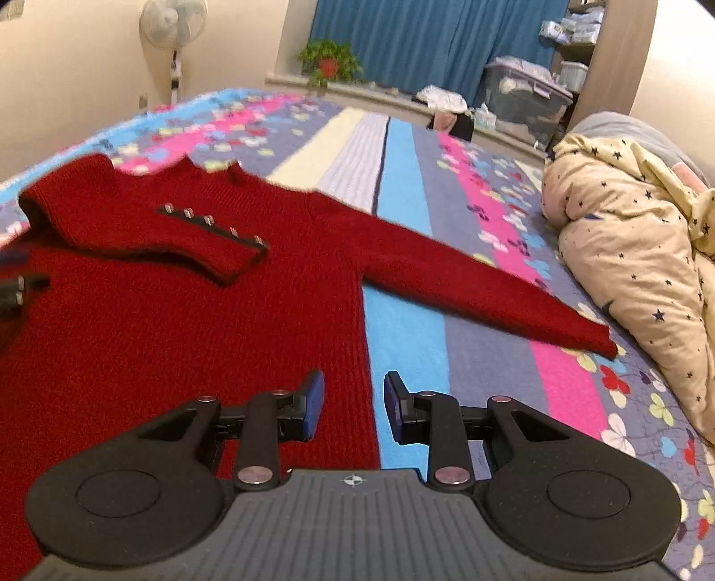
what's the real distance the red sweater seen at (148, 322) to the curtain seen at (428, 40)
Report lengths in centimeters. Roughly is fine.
264 cm
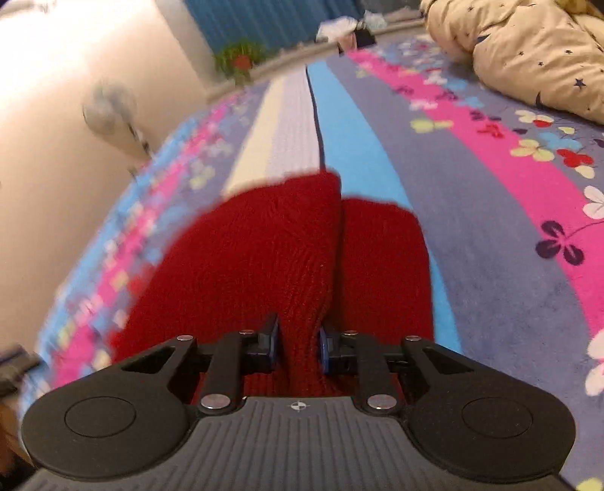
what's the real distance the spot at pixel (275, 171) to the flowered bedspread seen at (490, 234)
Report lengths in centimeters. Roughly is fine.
38 cm
